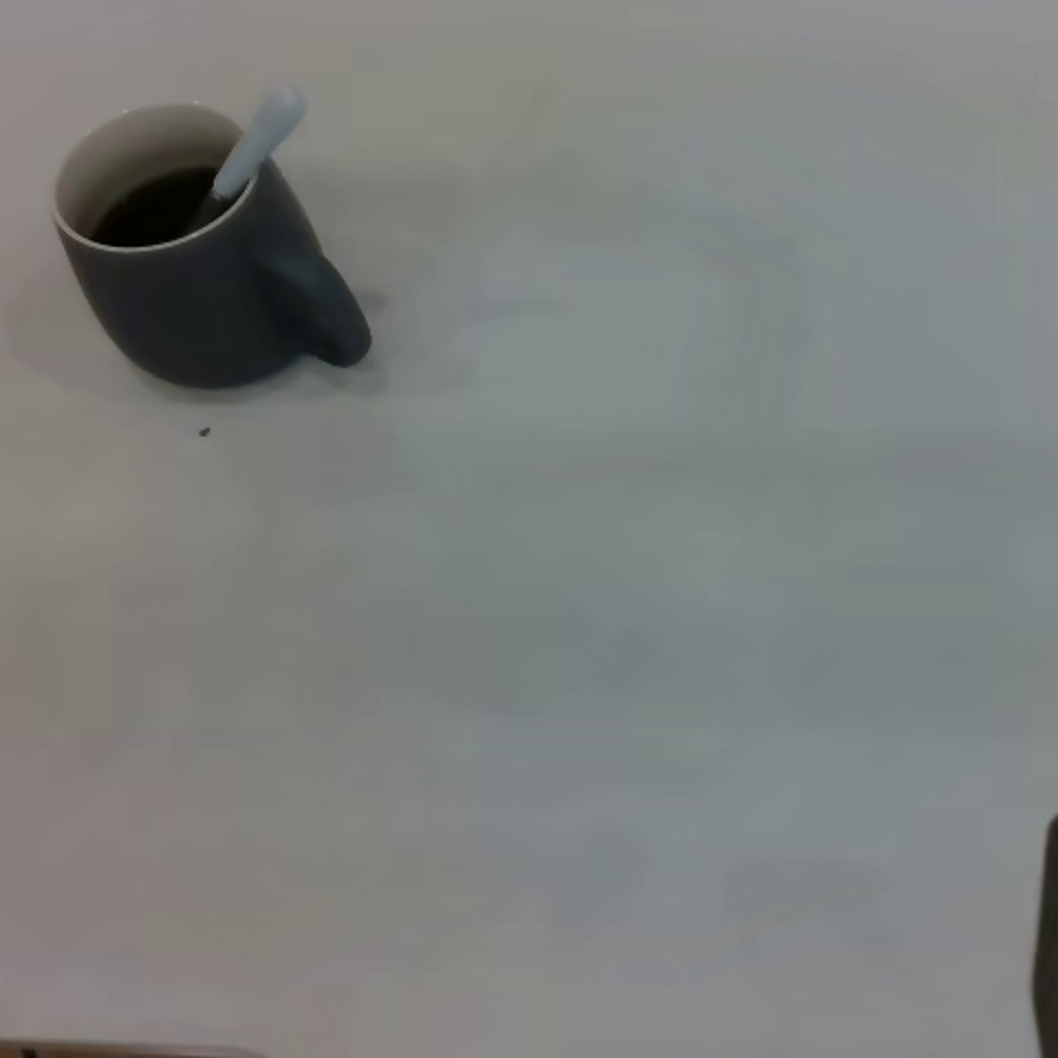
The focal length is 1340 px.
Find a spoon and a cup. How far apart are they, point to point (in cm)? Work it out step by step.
Spoon: at (276, 120), depth ≈ 51.2 cm
Cup: at (217, 307), depth ≈ 53.5 cm
Gap in the image plane ≈ 7.4 cm
Depth gap = 53.5 - 51.2 = 2.3 cm
Distance = sqrt(gap in the image plane^2 + depth gap^2) = sqrt(7.4^2 + 2.3^2) = 7.7 cm
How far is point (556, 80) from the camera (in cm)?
66.6
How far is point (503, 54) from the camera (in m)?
0.676
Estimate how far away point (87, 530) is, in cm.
54.5
